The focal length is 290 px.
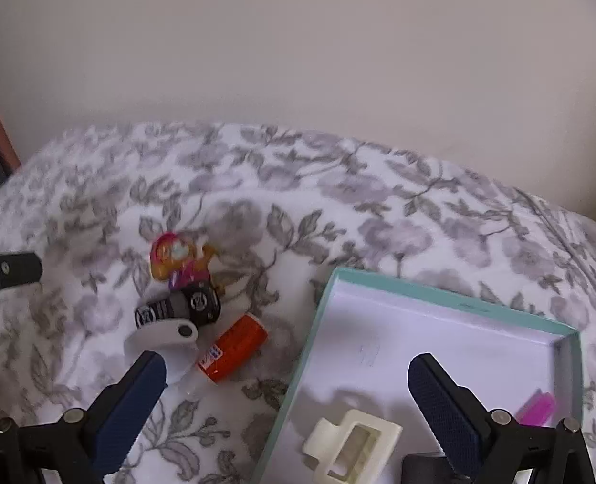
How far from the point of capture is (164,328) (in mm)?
171

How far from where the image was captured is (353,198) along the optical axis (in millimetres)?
303

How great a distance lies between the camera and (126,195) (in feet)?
1.109

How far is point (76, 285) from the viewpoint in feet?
0.810

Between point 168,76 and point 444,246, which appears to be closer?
point 444,246

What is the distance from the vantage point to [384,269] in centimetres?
24.5

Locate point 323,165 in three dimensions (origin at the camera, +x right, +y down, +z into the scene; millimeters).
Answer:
(31, -92, 344)

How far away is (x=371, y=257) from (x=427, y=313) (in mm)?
71

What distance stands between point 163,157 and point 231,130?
11.0 cm

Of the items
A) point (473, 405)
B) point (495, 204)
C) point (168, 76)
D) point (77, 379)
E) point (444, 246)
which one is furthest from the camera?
point (168, 76)

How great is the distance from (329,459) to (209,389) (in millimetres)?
99

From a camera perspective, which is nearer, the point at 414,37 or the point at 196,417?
the point at 196,417

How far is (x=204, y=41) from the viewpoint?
0.362 metres

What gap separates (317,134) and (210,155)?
151mm

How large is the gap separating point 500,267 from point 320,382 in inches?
8.10

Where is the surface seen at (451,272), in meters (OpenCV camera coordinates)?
(0.139, 0.025, 0.238)

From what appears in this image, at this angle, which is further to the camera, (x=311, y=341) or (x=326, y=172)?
(x=326, y=172)

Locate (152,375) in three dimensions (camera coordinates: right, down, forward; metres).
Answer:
(-0.051, 0.046, 0.086)

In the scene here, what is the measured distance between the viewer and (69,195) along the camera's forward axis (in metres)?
0.361

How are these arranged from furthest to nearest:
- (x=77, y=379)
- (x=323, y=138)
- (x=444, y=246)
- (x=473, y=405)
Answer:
(x=323, y=138), (x=444, y=246), (x=77, y=379), (x=473, y=405)

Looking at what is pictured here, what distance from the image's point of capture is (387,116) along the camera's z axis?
35.8cm

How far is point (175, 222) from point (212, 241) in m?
0.056

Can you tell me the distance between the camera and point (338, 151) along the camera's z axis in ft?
1.195
